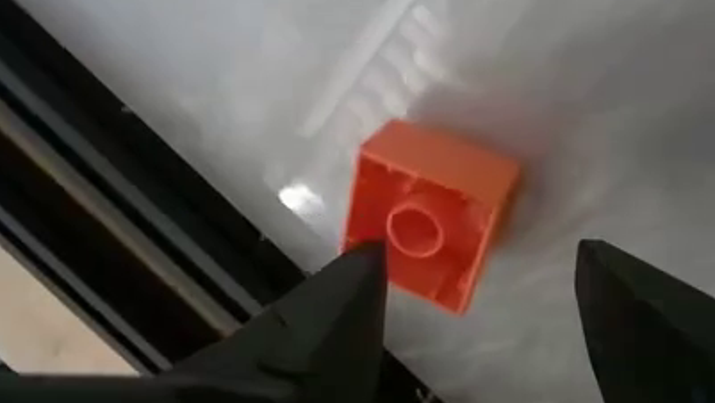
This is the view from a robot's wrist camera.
depth reading for the orange block @ 430,213: 0.13 m
depth reading for pixel 204,74: 0.17 m
depth reading for pixel 286,120: 0.16 m
depth reading for pixel 259,154: 0.17 m
depth reading for pixel 380,257: 0.10 m
depth reading for pixel 571,211: 0.13 m
pixel 546,309 distance to camera: 0.15 m
